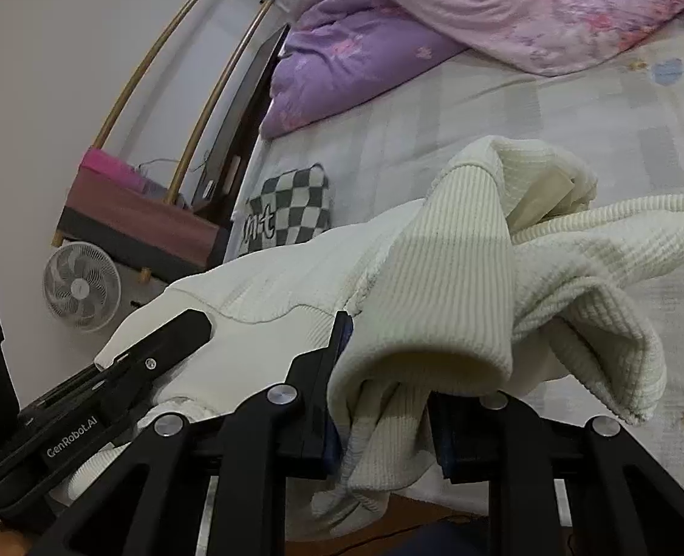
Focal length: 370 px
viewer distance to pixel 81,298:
135.6 cm.
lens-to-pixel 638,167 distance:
38.3 cm.
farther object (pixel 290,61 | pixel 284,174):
Pixel 290,61.
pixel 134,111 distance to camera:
178.4 cm.
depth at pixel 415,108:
76.8 cm.
